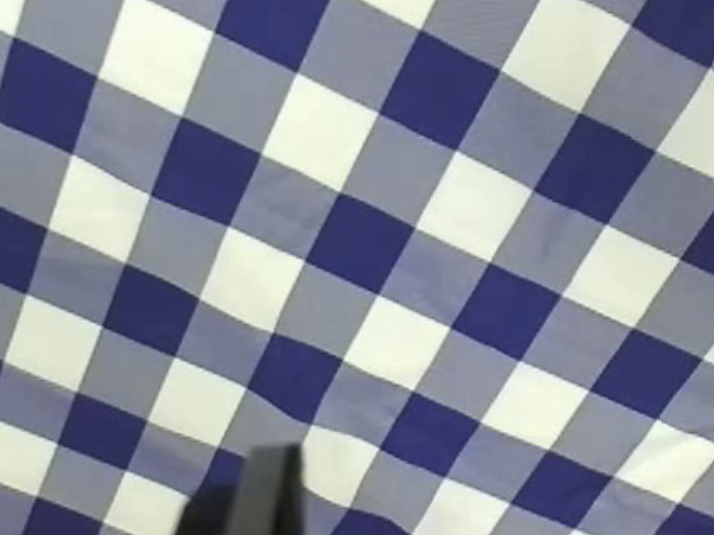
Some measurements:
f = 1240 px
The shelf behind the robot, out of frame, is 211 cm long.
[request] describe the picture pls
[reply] The wrist camera looks at a blue and white checkered cloth filling the view, with a blurry dark piece of the gripper poking in at the bottom.
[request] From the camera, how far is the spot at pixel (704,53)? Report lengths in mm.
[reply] 540 millimeters
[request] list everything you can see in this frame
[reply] A checkered cloth and a blurry dark gripper part at the bottom edge.
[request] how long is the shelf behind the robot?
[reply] The shelf is 211 cm long.
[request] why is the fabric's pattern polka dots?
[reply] It isn't, it's checks.
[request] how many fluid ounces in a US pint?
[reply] 16 US fluid ounces
